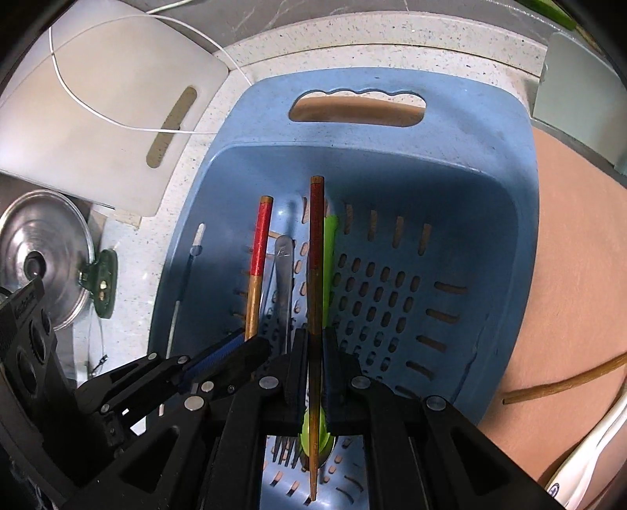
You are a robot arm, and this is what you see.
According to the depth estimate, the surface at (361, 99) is 18 centimetres from the camera.
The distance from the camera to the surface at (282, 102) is 12 centimetres.
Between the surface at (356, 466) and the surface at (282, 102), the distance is 25 centimetres.
